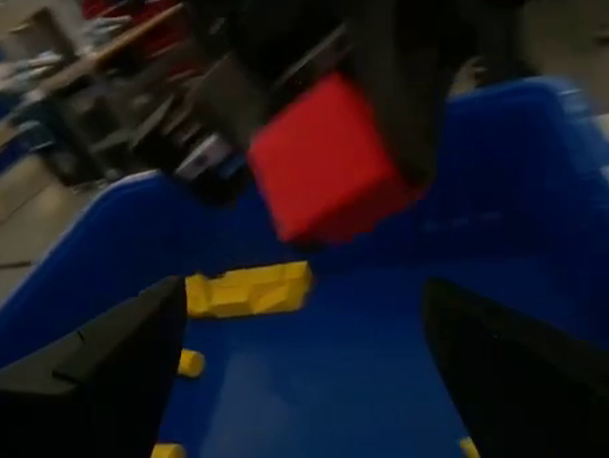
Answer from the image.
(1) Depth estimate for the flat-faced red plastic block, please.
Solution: 4.3 inches
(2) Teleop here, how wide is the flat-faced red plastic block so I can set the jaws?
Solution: 1.3 inches
